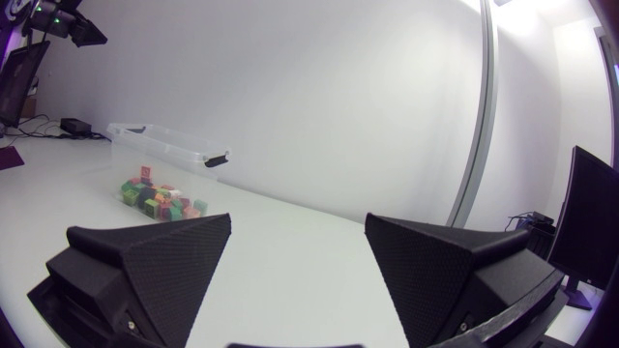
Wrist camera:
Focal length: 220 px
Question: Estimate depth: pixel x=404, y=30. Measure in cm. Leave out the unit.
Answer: 72

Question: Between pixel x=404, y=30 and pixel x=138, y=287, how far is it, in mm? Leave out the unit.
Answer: 1016

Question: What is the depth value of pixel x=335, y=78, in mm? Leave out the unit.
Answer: 760

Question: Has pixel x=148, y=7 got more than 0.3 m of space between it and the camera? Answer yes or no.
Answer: Yes.

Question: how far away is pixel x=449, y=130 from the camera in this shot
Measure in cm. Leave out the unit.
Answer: 78

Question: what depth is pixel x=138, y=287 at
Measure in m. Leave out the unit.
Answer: 0.04

